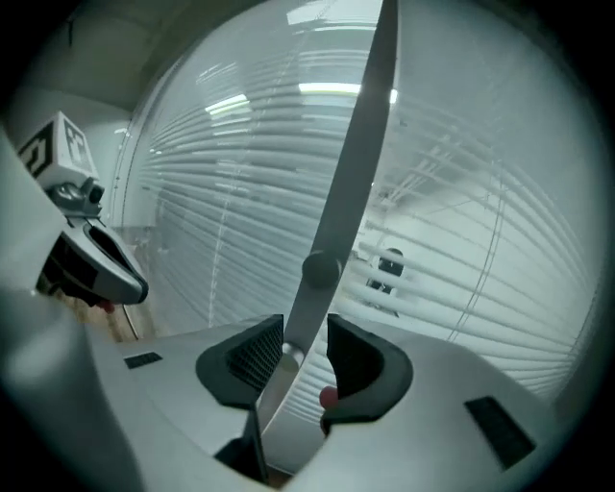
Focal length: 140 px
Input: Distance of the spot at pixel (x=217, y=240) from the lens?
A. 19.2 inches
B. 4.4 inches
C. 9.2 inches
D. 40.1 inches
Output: C
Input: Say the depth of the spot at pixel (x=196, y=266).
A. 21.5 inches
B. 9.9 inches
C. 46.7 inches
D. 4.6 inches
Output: B
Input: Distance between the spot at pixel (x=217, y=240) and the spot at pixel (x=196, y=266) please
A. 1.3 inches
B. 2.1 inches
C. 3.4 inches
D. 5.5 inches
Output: C
